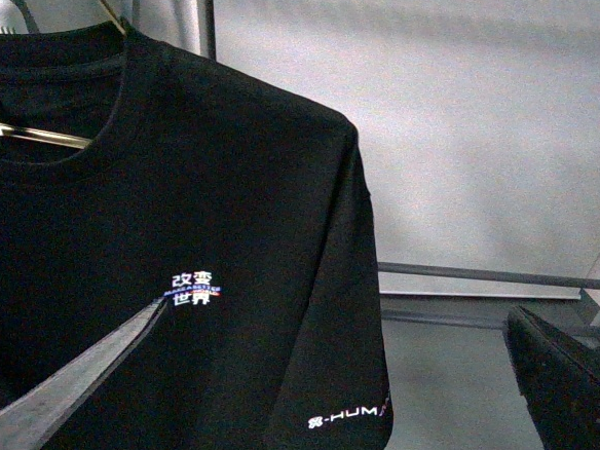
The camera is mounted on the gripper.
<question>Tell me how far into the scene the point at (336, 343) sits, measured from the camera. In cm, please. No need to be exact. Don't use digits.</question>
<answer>thirty-four centimetres</answer>
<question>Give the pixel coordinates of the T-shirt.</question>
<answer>(225, 193)</answer>
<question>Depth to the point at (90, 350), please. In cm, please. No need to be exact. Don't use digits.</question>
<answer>eight centimetres</answer>
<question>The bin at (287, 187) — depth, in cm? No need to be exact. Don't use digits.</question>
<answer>no bin in this image</answer>
